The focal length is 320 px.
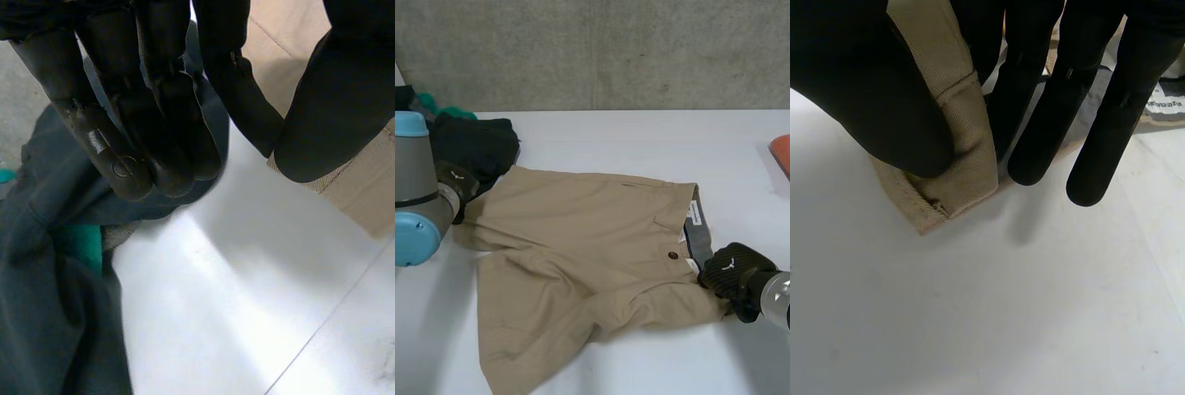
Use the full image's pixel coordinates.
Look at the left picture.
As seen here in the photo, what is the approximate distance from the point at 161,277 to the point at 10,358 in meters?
0.103

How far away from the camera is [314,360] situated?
14.3cm

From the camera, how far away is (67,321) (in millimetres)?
207

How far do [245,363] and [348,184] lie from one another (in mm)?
105

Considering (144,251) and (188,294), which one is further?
(144,251)

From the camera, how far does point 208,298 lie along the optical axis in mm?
200

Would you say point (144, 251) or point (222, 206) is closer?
point (222, 206)

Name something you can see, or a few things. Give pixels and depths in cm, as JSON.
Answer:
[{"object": "shorts", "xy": [390, 164], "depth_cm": 14.2}]

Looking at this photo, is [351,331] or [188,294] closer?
[351,331]

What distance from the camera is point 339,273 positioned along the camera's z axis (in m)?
0.149

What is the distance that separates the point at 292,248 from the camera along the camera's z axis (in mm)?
172

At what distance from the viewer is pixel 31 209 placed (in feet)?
0.704

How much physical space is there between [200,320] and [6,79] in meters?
0.511

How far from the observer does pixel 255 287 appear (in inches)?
7.05

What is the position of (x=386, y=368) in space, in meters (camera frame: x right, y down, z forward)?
(0.075, 0.068, 0.123)

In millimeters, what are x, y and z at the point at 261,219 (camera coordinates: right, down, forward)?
(39, 13, 193)

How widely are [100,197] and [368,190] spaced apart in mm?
170

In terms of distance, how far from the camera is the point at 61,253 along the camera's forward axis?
0.237m
